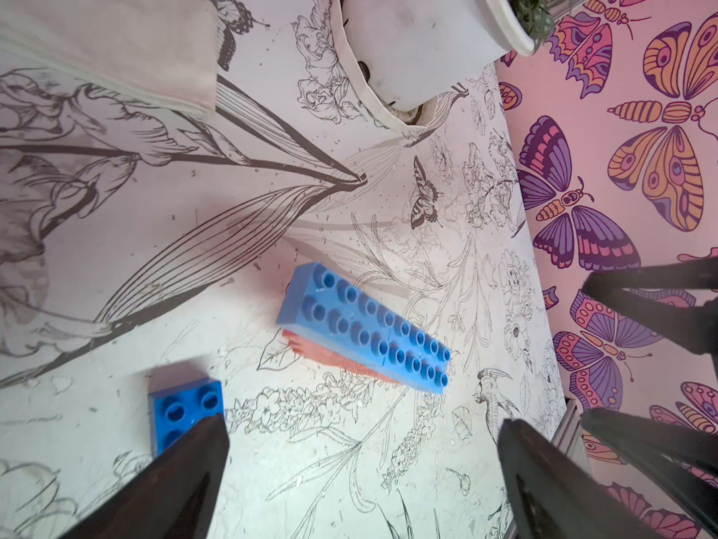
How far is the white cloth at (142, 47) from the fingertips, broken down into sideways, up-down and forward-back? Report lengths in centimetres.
left 13.2, then up 11.5, then forward 15.2
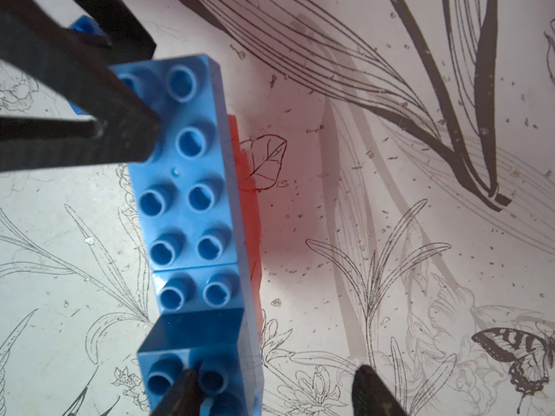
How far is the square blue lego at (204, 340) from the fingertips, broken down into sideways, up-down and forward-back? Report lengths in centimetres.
left 2.4, then up 1.1, then forward 0.6
